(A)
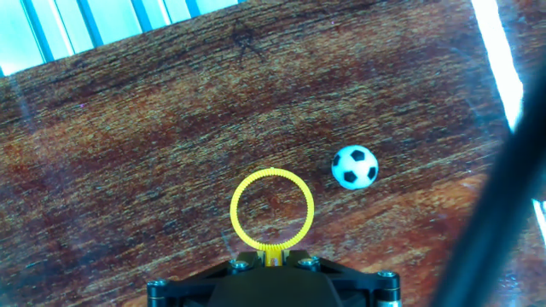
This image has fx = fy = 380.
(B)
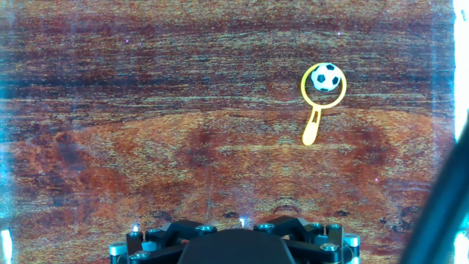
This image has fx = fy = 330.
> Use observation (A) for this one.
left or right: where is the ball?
Right.
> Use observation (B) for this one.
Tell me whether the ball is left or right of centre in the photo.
Right.
